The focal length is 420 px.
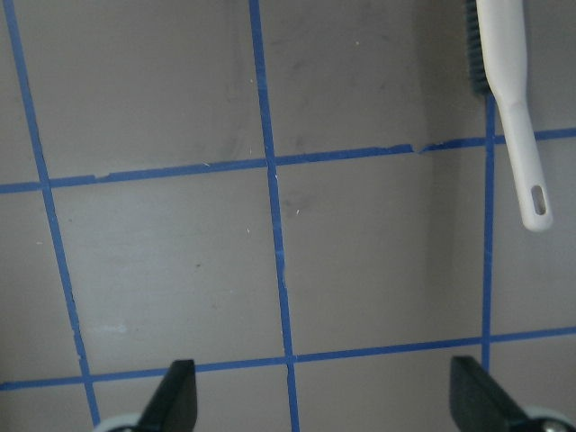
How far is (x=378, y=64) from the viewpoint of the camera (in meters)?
0.427

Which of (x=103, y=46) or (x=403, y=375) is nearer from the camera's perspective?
(x=103, y=46)

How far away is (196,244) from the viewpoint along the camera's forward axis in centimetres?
46.6

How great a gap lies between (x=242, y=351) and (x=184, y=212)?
0.179m

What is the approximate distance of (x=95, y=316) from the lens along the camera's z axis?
0.483 meters

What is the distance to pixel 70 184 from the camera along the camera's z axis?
1.469 ft

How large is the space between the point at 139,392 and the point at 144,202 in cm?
23.8

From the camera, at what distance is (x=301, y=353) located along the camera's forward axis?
0.500 m

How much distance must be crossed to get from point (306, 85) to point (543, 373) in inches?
17.77

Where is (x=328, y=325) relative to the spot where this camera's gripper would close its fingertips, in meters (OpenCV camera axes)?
(0.035, 0.069, 0.332)

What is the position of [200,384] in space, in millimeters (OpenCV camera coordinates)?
(-108, 203, 506)

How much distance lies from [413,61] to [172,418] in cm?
41.1

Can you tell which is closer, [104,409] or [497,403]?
[497,403]

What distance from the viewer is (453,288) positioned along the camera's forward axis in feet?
1.590

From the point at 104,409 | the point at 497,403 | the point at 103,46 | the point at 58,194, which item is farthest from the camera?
the point at 104,409

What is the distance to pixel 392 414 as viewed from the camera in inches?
20.58

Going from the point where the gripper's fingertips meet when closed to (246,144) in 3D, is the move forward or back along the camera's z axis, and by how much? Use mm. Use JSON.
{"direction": "forward", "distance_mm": 282}

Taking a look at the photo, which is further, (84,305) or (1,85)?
(84,305)

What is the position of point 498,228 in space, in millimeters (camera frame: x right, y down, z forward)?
(235, 12, 469)

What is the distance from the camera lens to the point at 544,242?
1.556ft

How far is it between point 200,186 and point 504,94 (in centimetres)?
31.2

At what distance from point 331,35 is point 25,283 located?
0.431m

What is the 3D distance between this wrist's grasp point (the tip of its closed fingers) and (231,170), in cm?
31.6

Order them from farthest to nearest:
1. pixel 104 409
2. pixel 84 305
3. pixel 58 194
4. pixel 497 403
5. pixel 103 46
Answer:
pixel 104 409 > pixel 84 305 > pixel 58 194 > pixel 103 46 > pixel 497 403

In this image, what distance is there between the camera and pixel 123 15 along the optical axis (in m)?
0.411

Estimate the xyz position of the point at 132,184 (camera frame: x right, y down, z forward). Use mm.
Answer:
(-168, -36, 449)

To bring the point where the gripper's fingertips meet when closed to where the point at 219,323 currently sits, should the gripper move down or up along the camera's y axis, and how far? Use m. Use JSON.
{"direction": "down", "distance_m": 0.066}
